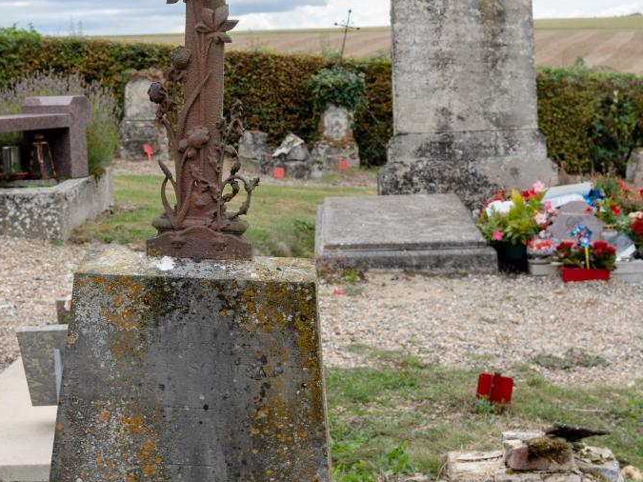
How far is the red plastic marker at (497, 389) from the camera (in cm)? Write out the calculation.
Opposite edges: (476, 389), (513, 389)
Physical size across the view: about 19.4 cm
Apparent size = 513 - 476 = 37 px
Focal length: about 1010 px
Distance from the camera = focal length * physical size / apparent size = 1010 * 19.4 / 37 = 529.6 cm
